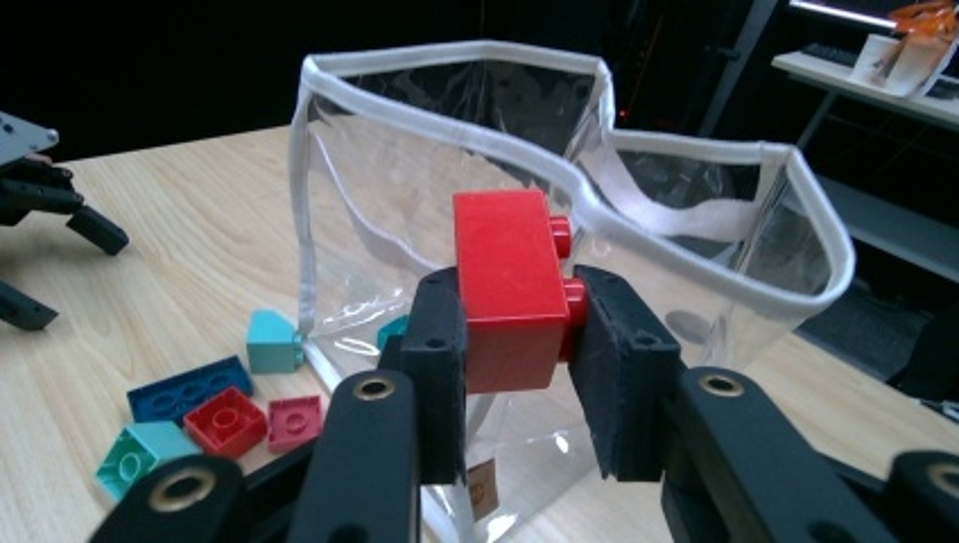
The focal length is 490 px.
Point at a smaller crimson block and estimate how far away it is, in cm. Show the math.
Position in the image: (225, 424)
Opposite edges: (207, 400), (245, 449)
Span in the image = √((245 - 207)² + (449 - 400)²) = 62 px
Actual span ≈ 3.7 cm
Distance from the camera = focal length · actual span / span in the image = 490 · 3.7 / 62 = 29.2 cm
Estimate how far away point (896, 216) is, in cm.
160.1
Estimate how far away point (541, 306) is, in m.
0.09
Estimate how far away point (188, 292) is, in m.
0.39
